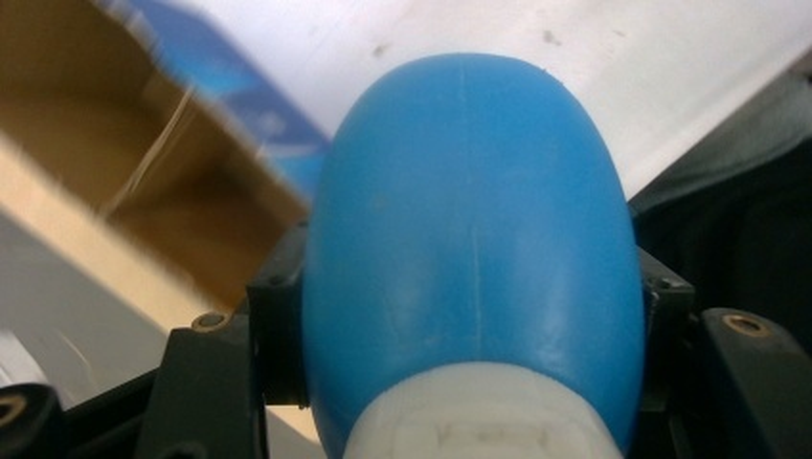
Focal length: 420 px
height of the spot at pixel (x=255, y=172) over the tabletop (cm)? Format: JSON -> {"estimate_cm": 1.5}
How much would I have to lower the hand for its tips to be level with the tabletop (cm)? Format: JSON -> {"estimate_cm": 28.6}
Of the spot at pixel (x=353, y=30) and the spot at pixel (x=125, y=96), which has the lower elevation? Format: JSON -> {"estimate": "spot at pixel (x=353, y=30)"}
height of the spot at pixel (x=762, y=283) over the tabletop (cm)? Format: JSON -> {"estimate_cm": 3.5}
